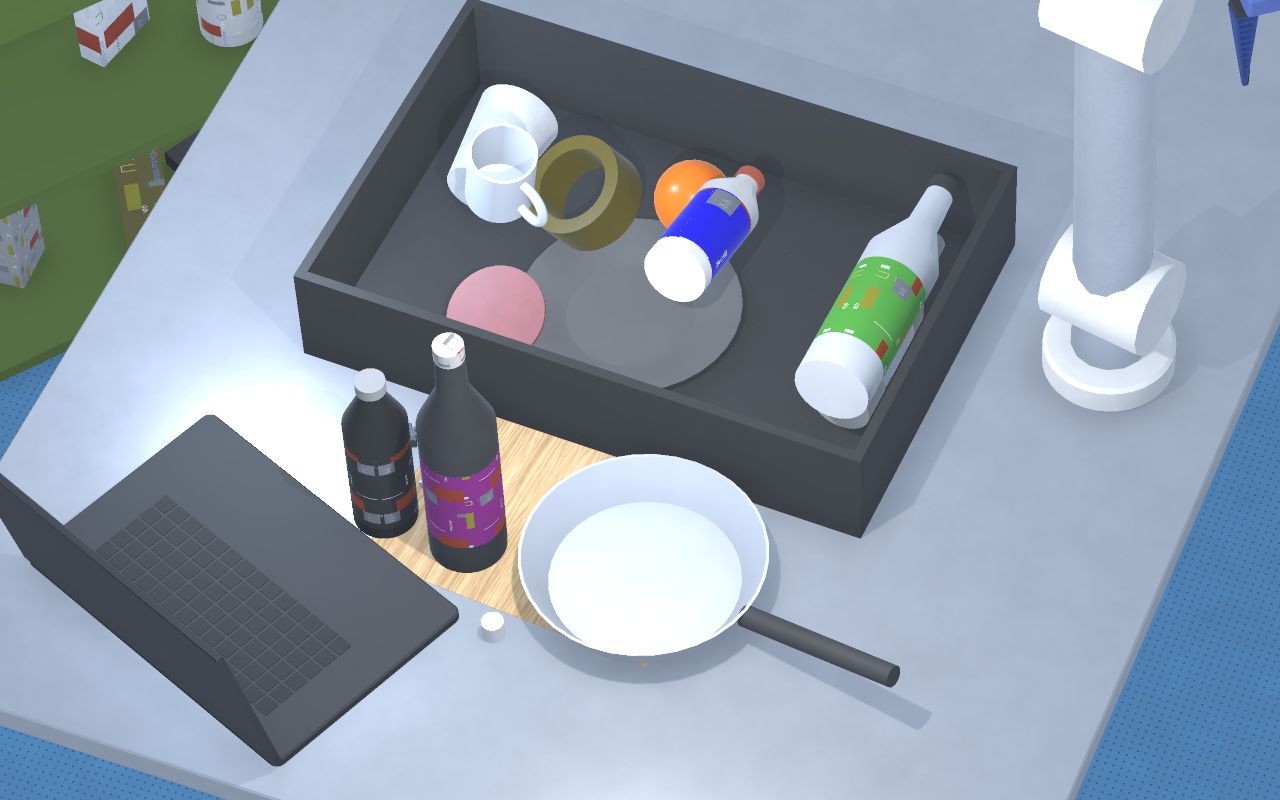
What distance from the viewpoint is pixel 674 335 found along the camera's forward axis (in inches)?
205.82

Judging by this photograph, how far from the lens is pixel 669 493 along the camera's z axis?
200.66 inches

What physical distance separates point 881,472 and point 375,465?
19.20 inches

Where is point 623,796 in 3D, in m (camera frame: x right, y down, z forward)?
(-0.015, 0.368, 4.896)

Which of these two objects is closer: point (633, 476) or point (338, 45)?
point (633, 476)

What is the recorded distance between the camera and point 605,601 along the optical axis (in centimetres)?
503.1

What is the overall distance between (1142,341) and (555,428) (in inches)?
22.75

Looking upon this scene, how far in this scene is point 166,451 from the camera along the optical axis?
5.155 meters

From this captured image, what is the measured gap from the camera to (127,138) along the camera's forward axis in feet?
20.317

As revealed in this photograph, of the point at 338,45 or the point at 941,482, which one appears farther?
the point at 338,45

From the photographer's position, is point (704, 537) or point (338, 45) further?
point (338, 45)

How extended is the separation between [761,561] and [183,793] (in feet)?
3.874

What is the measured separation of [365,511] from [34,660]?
34.6 cm

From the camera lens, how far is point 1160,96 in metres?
5.409

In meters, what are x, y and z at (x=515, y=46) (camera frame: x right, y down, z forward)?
(-0.127, -0.361, 5.380)

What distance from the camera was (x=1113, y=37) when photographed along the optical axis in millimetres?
4726

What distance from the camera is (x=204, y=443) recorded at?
16.926 ft

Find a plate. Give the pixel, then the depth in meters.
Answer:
(630, 312), 5.248 meters
